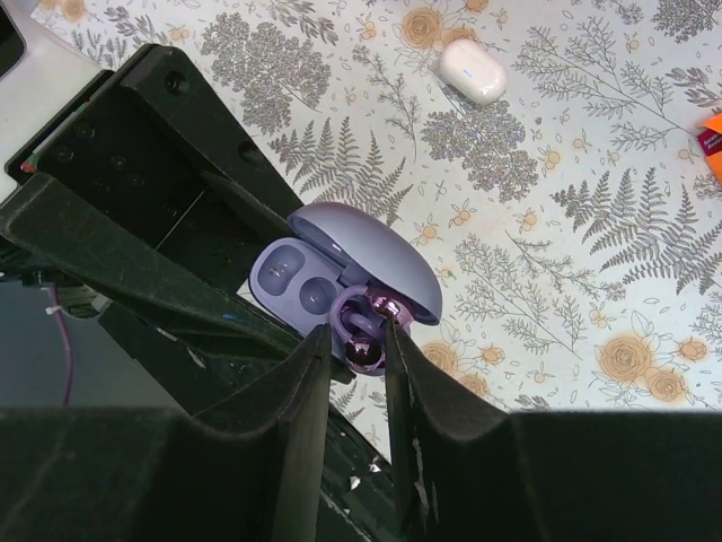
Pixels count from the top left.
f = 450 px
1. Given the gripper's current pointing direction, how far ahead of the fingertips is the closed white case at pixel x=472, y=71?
approx. 31.8 centimeters
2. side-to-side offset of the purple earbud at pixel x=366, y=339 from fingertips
0.3 centimeters right
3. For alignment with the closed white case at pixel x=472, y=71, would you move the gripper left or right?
right
